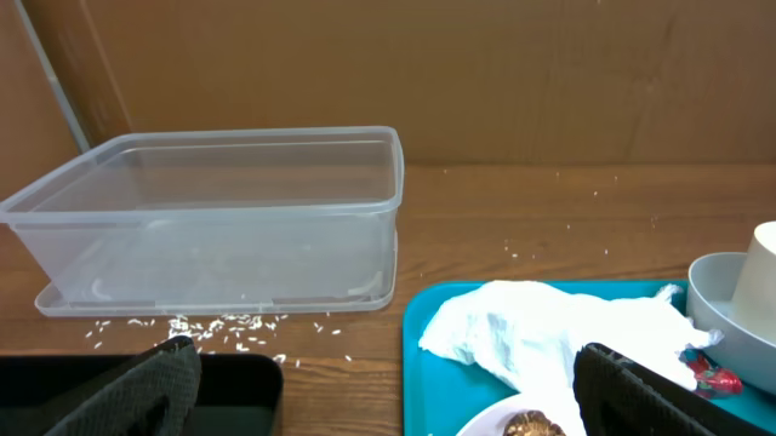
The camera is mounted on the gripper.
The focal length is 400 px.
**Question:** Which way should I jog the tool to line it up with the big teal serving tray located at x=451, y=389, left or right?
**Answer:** right

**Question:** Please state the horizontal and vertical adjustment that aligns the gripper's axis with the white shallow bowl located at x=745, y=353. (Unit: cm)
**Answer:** right 22.9, down 11.6

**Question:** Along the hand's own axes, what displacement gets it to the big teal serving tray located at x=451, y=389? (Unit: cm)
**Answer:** right 4.3, down 15.1, forward 11.9

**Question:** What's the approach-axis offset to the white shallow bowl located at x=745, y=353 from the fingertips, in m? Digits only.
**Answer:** 0.118

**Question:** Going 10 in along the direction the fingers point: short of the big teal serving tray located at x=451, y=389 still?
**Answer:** No.

